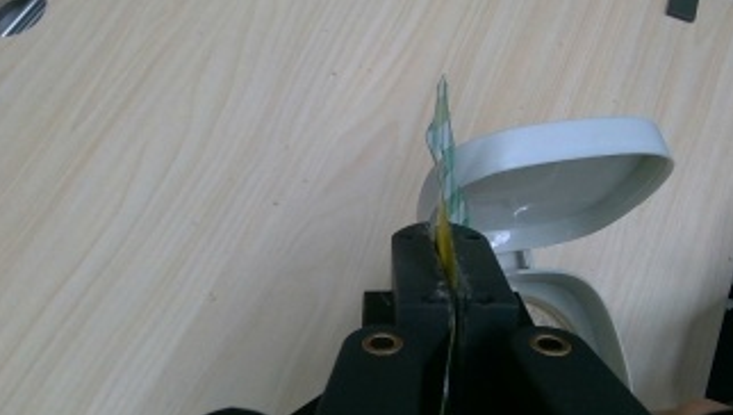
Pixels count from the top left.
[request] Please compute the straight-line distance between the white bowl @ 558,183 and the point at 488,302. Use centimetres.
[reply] 9.4 cm.
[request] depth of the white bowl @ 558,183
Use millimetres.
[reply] 160 mm.
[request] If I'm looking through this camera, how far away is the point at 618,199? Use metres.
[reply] 0.170 m.
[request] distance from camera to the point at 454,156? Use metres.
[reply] 0.121 m.
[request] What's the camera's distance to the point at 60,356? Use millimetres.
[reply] 280 mm.
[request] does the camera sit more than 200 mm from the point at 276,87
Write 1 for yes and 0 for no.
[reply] 1
